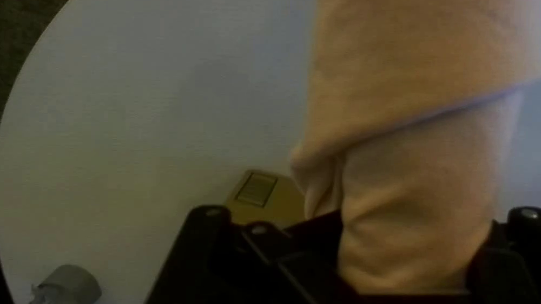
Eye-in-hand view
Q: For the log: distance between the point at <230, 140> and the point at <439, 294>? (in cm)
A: 48.3 centimeters.
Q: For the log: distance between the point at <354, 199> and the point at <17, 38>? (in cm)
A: 168.1 centimeters.
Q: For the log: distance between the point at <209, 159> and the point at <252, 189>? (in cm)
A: 10.5 centimeters.
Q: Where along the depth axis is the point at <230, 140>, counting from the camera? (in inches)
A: 22.2 inches.
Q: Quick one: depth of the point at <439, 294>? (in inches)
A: 3.7 inches.
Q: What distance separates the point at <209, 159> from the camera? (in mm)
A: 585 millimeters.
